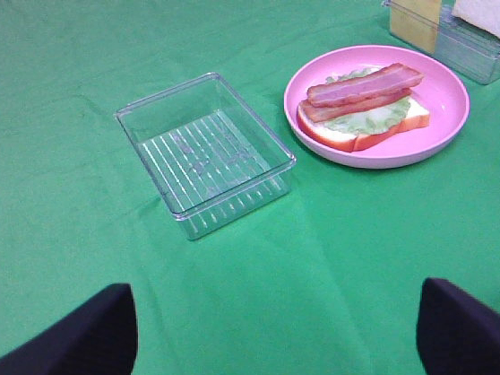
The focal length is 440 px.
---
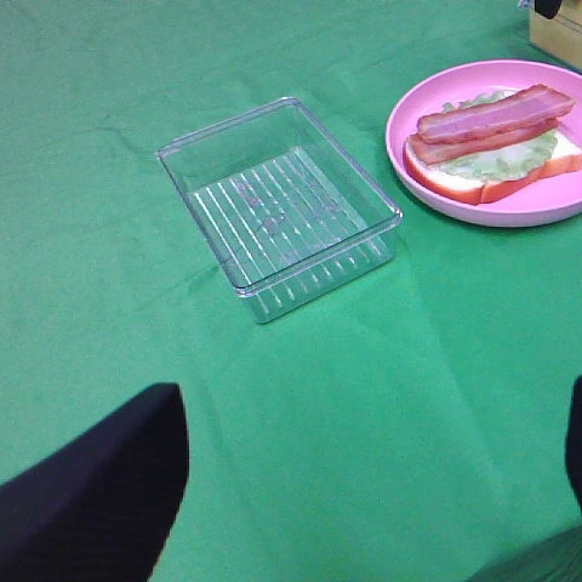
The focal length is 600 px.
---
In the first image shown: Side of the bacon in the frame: right.
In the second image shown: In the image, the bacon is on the right.
